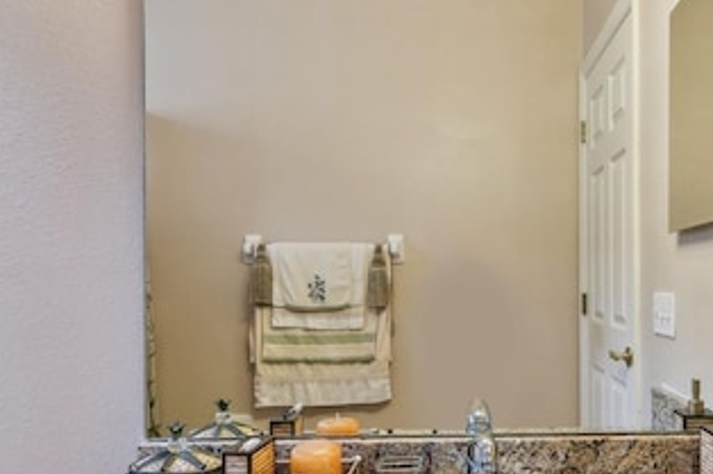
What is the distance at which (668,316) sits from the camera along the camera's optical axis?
125 centimetres

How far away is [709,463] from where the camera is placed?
1.06 m

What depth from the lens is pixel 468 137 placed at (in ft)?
4.27

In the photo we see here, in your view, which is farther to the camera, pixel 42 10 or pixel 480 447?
pixel 42 10

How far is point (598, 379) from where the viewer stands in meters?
1.25

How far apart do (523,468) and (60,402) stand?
0.81 metres

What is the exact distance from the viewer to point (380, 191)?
4.31 ft

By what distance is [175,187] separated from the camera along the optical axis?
4.37 feet

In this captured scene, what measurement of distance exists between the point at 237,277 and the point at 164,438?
12.0 inches

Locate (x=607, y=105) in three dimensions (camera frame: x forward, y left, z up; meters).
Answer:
(1.30, -0.48, 0.25)

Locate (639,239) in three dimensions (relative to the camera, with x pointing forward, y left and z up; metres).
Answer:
(1.29, -0.54, 0.00)

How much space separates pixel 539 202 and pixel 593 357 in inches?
12.1

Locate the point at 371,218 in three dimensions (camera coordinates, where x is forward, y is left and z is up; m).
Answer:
(1.31, -0.03, 0.03)

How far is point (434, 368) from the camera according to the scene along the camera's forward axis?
1280 mm

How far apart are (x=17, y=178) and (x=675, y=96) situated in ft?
3.87

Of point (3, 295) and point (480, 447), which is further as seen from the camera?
point (3, 295)

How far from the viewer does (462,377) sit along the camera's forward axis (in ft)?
4.15

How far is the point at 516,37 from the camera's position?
4.29 feet

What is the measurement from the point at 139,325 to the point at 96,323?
0.24 feet

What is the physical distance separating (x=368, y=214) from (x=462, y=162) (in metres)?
0.20
